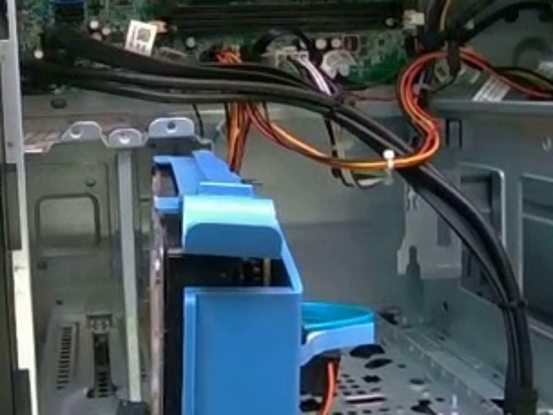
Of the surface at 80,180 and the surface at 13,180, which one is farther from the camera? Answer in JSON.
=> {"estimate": "surface at 80,180"}
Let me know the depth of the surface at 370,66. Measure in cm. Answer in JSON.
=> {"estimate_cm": 43.8}
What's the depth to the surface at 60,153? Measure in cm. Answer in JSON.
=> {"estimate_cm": 41.0}
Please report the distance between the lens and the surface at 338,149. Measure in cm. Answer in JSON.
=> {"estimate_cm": 38.8}
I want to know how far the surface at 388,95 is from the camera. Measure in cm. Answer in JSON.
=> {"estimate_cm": 44.2}
